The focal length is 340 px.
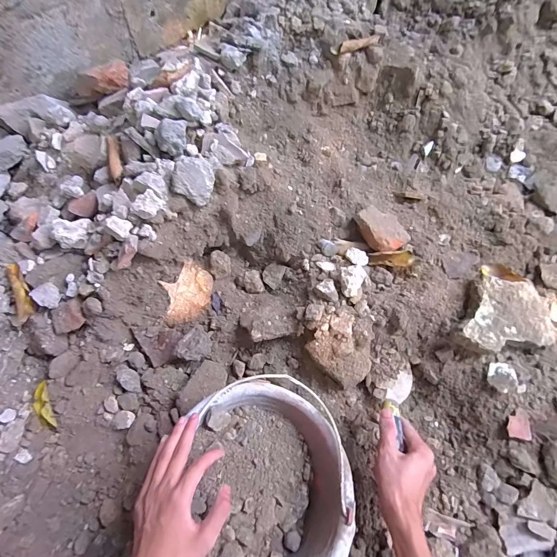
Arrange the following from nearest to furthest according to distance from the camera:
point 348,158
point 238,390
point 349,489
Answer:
point 349,489 < point 238,390 < point 348,158

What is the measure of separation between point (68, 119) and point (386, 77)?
0.638 meters

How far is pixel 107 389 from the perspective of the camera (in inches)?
23.67

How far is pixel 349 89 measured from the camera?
680 millimetres

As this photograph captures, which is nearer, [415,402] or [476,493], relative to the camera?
[476,493]

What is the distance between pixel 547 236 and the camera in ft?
2.172

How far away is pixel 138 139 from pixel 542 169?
826 mm

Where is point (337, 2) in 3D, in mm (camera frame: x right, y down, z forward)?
(109, -532, 650)

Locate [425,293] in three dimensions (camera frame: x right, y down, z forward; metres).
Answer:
(0.246, 0.024, 0.602)

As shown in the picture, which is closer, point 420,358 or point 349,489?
point 349,489

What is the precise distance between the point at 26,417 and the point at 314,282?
0.540 metres

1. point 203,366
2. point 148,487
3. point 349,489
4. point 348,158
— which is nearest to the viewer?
point 148,487

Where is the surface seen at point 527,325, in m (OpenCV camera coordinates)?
(0.394, 0.074, 0.582)

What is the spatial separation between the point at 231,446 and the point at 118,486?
248 mm

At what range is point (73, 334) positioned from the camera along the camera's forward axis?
0.602m

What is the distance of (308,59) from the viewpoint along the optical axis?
0.645 meters

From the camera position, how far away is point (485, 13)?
2.386 ft

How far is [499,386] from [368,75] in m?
0.599

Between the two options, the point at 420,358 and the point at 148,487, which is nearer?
the point at 148,487

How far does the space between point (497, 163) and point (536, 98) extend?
0.233 metres

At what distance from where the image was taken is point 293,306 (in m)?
0.622

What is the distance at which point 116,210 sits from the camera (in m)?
0.519

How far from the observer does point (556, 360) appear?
58.9 centimetres
